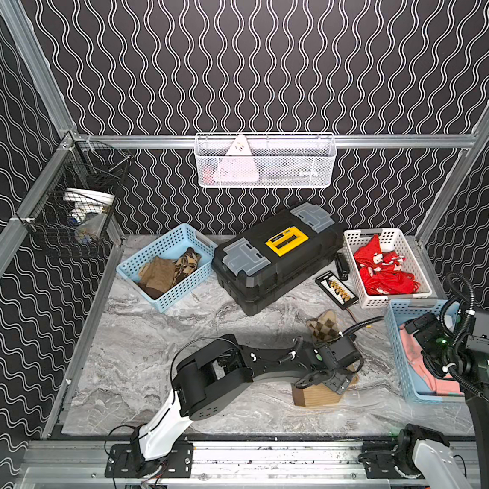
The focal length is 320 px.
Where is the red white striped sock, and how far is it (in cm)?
(383, 282), 100.1 cm
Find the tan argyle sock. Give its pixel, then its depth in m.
(188, 262), 1.064 m
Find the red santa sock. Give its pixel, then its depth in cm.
(370, 263), 103.4 cm
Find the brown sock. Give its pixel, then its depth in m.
(156, 276), 1.005 m
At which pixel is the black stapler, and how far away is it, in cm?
(341, 265), 110.2 cm
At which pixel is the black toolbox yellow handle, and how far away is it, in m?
(245, 265), 0.909 m
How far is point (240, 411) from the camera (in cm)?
83.4
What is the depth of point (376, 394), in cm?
86.6
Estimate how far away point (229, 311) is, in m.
1.03
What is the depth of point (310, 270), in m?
1.00
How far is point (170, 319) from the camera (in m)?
1.00
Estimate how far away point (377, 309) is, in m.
1.02
